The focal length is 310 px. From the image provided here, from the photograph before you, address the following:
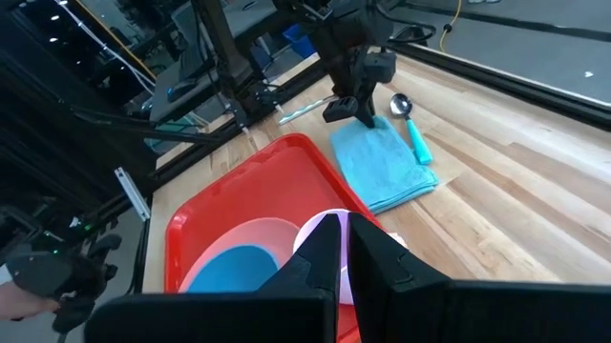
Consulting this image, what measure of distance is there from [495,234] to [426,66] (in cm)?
41.5

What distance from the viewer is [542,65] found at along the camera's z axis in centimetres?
166.7

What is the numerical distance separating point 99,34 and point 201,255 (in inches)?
142.19

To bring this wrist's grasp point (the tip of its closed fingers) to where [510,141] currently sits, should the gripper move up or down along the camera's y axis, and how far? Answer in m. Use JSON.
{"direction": "up", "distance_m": 0.061}

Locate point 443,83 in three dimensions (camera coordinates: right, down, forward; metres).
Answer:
(0.250, -0.168, 0.587)

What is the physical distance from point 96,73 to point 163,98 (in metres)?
2.876

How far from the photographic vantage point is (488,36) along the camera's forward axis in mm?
2053

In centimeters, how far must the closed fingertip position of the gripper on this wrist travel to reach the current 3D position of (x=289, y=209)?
44.2

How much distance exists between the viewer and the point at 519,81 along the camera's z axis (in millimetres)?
483

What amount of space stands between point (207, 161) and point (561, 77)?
5.781 ft

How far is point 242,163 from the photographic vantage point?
689 mm

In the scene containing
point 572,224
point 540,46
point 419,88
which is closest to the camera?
point 572,224

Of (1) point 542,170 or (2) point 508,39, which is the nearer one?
(1) point 542,170

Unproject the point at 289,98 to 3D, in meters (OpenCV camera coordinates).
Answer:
(-0.059, -0.197, 0.838)

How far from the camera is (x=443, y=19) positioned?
245.9 centimetres

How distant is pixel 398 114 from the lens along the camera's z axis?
0.578m

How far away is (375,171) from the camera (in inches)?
20.20

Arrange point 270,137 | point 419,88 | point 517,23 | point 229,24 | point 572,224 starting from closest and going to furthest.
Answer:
point 572,224 → point 419,88 → point 270,137 → point 229,24 → point 517,23

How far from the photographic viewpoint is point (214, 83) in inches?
41.13

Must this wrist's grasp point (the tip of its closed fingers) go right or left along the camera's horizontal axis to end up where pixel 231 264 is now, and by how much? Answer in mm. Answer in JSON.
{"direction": "left", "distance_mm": 121}

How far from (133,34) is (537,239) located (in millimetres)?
4026

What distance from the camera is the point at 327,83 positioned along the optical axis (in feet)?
2.627

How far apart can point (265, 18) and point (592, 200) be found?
1014 mm

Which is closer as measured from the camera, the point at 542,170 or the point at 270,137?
the point at 542,170

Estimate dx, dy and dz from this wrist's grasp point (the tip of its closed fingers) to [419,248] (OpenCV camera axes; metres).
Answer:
(0.126, 0.079, 0.281)

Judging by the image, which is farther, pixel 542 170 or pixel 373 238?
pixel 542 170

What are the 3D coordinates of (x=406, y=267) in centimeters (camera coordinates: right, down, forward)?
(2.0, 2.1, 6.6)
